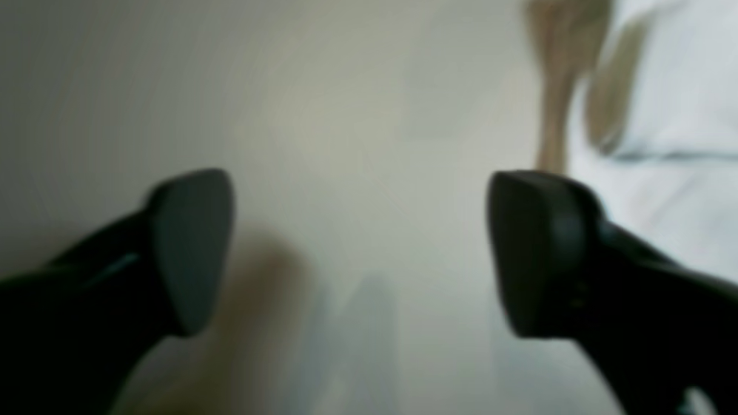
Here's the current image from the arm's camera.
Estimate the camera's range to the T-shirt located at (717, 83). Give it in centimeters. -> roughly 20.5 cm
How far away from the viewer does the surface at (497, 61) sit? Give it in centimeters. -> roughly 22.3 cm
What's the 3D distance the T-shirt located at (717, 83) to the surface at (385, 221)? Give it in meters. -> roughly 0.187 m
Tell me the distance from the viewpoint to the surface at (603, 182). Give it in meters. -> roughly 0.207 m
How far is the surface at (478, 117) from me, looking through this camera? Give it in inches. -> roughly 8.7 in
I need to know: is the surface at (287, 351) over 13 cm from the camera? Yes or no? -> yes
